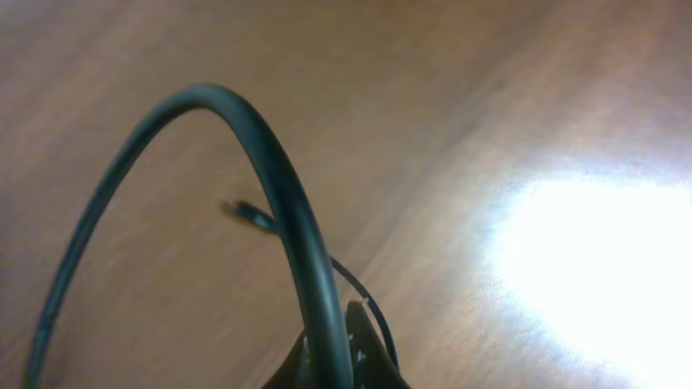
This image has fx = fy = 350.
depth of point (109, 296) Around 0.263 m.
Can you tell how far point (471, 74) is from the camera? Depth: 0.318 m.
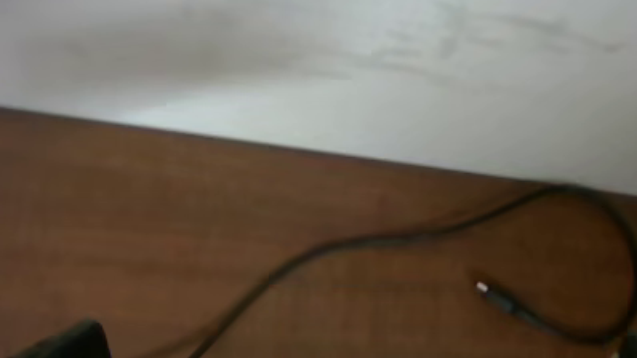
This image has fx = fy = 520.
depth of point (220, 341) Around 0.379 m.
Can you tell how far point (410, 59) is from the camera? Depth: 0.310 m.
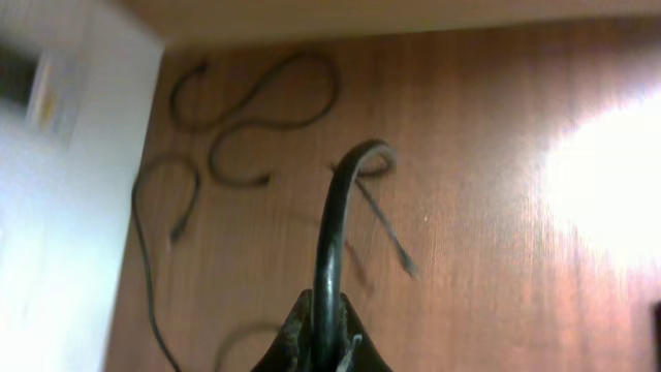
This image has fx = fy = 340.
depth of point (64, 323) Around 0.477 m.
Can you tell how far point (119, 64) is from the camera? Depth: 0.530 m.
